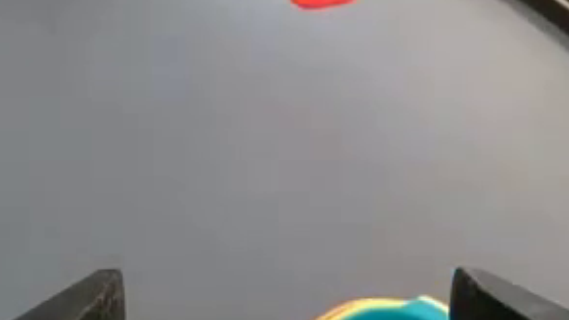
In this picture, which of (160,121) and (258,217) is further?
(160,121)

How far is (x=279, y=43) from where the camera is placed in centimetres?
49.7

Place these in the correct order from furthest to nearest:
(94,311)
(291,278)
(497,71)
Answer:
(497,71)
(291,278)
(94,311)

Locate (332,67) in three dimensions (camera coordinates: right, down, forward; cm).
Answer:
(3.5, -6.8, 48.2)

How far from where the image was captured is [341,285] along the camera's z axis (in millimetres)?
349

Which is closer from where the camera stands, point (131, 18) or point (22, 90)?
point (22, 90)

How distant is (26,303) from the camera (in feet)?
1.067

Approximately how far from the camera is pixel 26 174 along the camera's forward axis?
0.386 metres

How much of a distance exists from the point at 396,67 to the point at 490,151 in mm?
99

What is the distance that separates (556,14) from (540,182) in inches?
7.46

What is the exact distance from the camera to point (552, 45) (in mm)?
520

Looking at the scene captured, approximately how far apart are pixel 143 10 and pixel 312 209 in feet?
0.782

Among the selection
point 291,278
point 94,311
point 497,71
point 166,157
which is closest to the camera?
point 94,311

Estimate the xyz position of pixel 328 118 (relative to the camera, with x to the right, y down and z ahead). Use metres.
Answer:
(0.029, -0.028, 0.442)

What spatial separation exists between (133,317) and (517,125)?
0.952ft

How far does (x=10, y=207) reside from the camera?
368mm

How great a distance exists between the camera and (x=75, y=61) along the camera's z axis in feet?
1.525

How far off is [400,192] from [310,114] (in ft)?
0.283

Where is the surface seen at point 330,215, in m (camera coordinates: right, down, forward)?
(0.027, 0.034, 0.382)

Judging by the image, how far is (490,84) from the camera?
18.88 inches

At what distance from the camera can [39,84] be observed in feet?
1.460

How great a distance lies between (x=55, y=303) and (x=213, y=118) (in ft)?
1.144

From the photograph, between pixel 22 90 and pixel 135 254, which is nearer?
pixel 135 254
